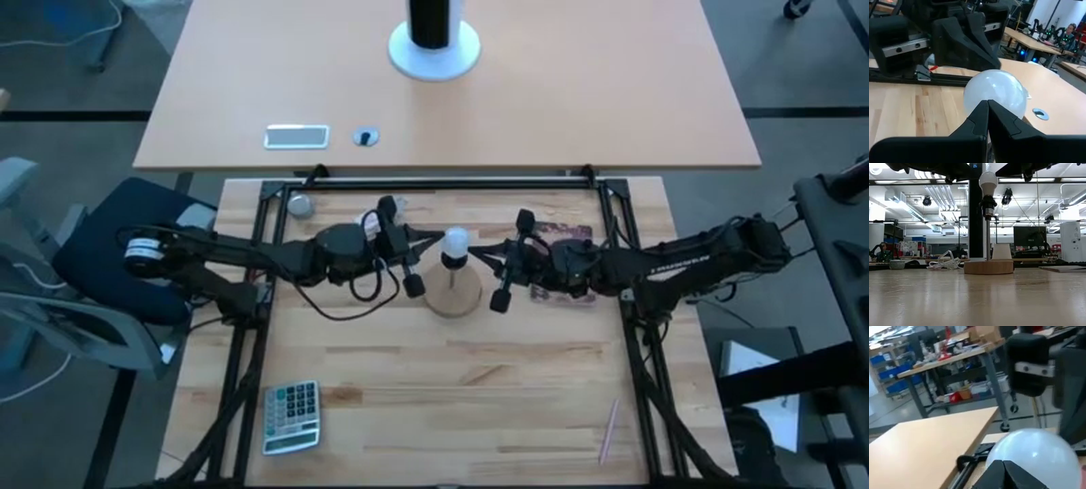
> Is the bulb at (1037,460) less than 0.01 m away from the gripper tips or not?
No
